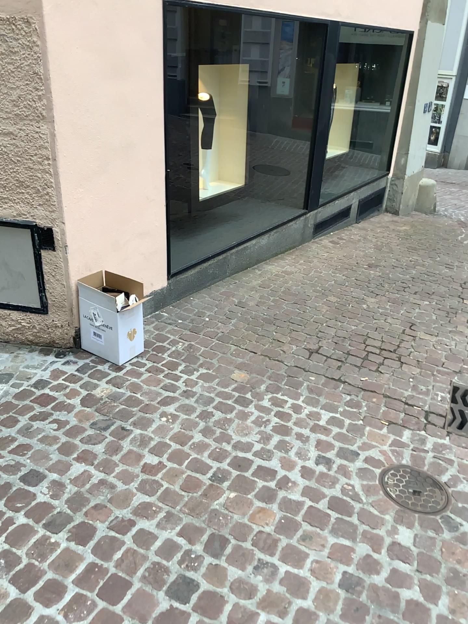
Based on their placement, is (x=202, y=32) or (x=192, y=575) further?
(x=202, y=32)

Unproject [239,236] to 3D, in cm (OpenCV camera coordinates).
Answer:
(5, -59, 442)

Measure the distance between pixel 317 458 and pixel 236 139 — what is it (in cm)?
295

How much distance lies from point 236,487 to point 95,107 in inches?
76.8

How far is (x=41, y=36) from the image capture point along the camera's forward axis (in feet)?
7.53

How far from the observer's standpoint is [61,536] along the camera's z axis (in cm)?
184

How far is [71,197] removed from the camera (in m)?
2.66

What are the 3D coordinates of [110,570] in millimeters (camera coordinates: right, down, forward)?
(-410, 882, 1725)

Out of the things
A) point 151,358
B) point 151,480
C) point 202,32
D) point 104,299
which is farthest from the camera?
point 202,32

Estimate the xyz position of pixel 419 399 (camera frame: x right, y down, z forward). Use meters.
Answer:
(1.02, 0.52, 2.84)

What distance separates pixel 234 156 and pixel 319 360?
2.11m

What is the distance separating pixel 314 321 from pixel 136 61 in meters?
1.99

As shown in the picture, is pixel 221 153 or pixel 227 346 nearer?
pixel 227 346

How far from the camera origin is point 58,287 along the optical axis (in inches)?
113

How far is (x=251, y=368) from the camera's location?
9.84 ft

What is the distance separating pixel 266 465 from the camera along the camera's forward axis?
225cm

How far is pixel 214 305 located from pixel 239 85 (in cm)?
188

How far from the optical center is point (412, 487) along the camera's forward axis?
87.0 inches

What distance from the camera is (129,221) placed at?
3.08 meters

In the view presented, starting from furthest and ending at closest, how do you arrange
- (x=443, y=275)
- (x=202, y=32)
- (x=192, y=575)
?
(x=443, y=275), (x=202, y=32), (x=192, y=575)

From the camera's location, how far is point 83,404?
2559mm

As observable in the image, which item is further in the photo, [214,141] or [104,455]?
[214,141]

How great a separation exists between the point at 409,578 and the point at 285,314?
2.10m
